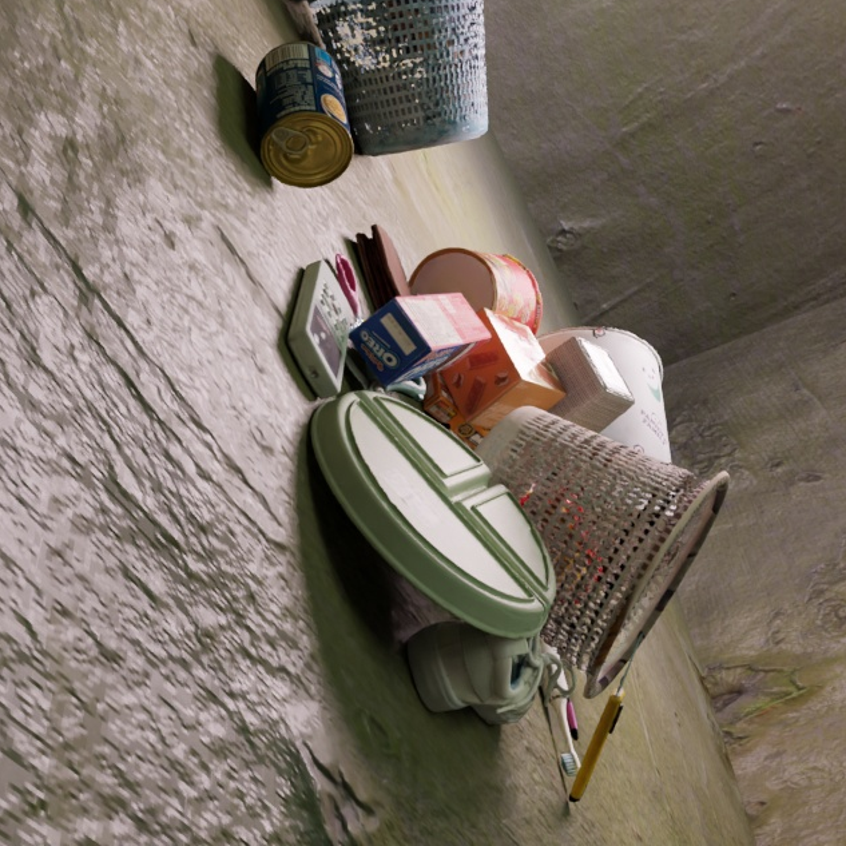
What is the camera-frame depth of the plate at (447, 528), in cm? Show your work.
Opposite edges: (330, 399), (537, 636)
Physical span across the line of sight ≈ 23.1 cm
Span in the image = √((537 − 330)² + (636 − 399)²) = 315 px
Focal length ≈ 1230 px
Depth = focal length × physical span ÷ span in the image = 1230 × 23.1 ÷ 315 = 90.2 cm
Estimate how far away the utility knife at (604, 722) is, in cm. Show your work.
Opposite edges: (632, 664), (570, 802)
Physical span across the line of sight ≈ 13.9 cm
Span in the image = √((632 − 570)² + (802 − 664)²) = 151 px
Depth = focal length × physical span ÷ span in the image = 1230 × 13.9 ÷ 151 = 113.2 cm
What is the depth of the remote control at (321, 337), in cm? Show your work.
Opposite edges: (333, 270), (307, 385)
Physical span across the line of sight ≈ 9.1 cm
Span in the image = √((333 − 307)² + (385 − 270)²) = 118 px
Depth = focal length × physical span ÷ span in the image = 1230 × 9.1 ÷ 118 = 94.9 cm
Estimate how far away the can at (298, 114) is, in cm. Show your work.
Opposite edges: (300, 41), (308, 188)
Physical span across the line of sight ≈ 12.4 cm
Span in the image = √((308 − 300)² + (188 − 41)²) = 147 px
Depth = focal length × physical span ÷ span in the image = 1230 × 12.4 ÷ 147 = 103.8 cm
